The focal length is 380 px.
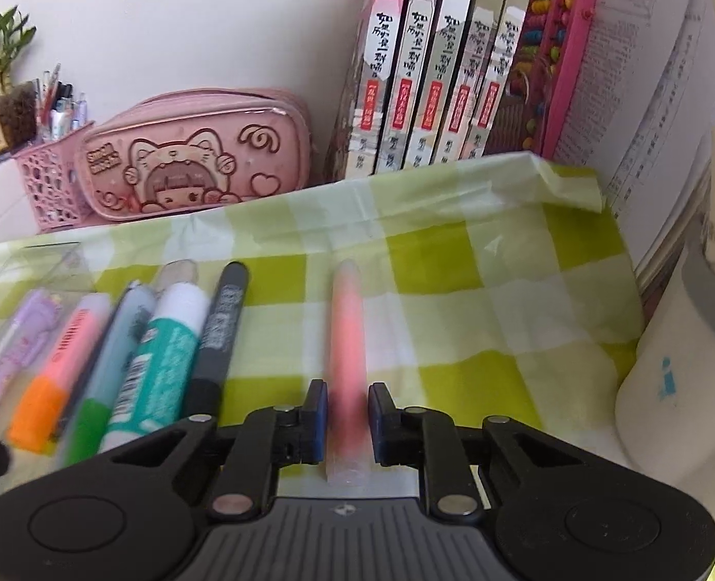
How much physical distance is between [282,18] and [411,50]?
0.20 m

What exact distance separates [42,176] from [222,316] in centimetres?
31.5

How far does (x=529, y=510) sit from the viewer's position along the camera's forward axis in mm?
52

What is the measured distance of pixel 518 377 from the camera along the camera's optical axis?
0.576 ft

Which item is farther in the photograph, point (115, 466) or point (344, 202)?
point (344, 202)

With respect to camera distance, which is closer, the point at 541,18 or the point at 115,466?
the point at 115,466

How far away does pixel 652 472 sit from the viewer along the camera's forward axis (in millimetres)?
117

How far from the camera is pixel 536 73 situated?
0.26 meters

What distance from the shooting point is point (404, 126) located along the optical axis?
0.714 feet

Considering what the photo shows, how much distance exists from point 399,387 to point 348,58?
12.50 inches

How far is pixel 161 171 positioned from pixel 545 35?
1.184ft

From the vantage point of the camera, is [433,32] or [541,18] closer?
[433,32]

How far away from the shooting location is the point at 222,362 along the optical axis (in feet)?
0.56

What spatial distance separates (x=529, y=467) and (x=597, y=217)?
0.21 m

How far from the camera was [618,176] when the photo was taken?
0.669ft

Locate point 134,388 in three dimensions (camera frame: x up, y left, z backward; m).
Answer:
(-0.041, 0.093, -0.137)

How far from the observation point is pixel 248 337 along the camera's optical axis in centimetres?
20.4

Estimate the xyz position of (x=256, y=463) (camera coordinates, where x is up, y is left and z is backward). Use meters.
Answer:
(-0.033, 0.020, -0.067)

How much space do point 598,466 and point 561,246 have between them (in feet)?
0.64

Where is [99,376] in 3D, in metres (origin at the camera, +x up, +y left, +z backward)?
(-0.040, 0.122, -0.148)

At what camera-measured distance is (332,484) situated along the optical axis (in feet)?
0.40

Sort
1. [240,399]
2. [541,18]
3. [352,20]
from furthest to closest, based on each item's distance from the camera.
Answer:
[352,20] → [541,18] → [240,399]

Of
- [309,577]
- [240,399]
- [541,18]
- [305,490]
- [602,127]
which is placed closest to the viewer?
[309,577]
